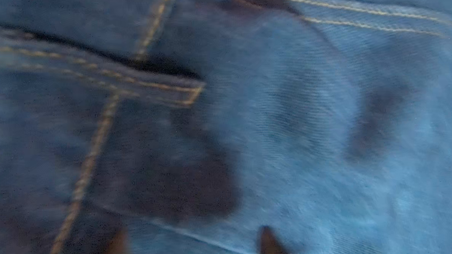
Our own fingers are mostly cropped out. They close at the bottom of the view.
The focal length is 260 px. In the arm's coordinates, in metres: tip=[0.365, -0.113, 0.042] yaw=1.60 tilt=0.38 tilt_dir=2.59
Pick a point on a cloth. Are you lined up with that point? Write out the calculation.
Cloth: pixel (208, 92)
Where the gripper would land: (180, 212)
Gap right in the image ≈ 0.013 m
Gap up in the image ≈ 0.049 m
Image right, in the arm's axes = (cos(yaw), sin(yaw)) = (cos(1.60), sin(1.60)) = (-0.029, 1.000)
Image up, in the arm's axes = (-sin(yaw), cos(yaw)) = (-1.000, -0.029)
Move = gap right × image right + gap up × image up = 0.013 × (-0.029, 1.000) + 0.049 × (-1.000, -0.029) = (-0.049, 0.012) m
Goal = tip + move = (0.365, -0.113) + (-0.049, 0.012) = (0.316, -0.101) m
Length of the move = √((-0.049)² + 0.012²) = 0.050 m
Lined up (within 0.02 m)? 0.050 ≥ 0.02, so no
